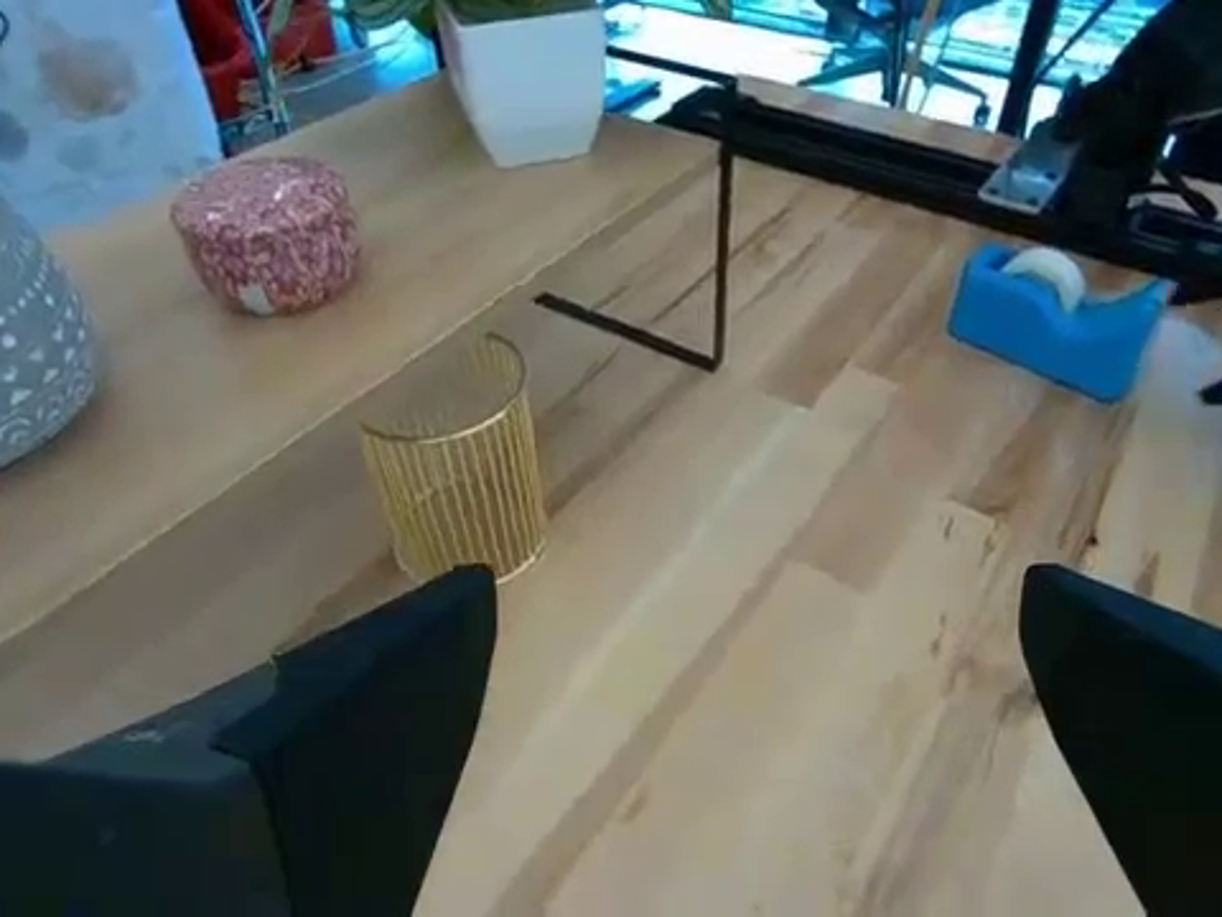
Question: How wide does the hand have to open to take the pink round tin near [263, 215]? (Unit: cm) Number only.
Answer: 6.1

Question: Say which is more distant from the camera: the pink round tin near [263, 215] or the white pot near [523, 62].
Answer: white pot

